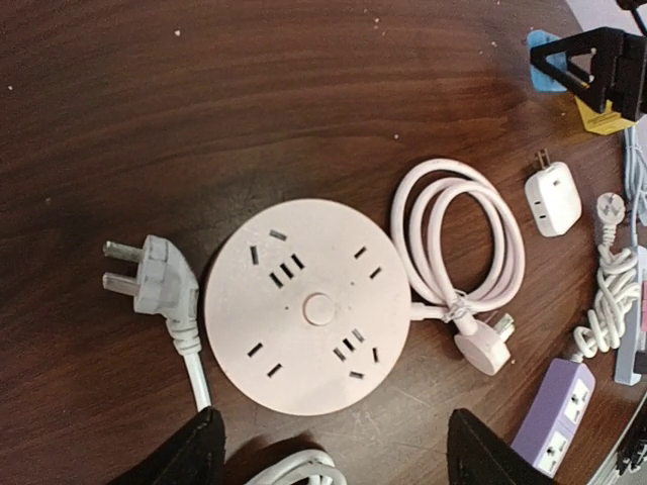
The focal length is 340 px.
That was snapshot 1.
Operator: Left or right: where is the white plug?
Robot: right
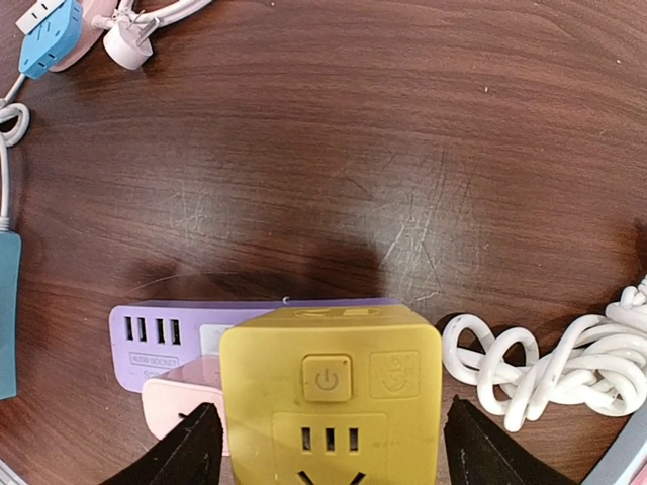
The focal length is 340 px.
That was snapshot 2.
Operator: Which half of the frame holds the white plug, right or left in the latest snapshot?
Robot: left
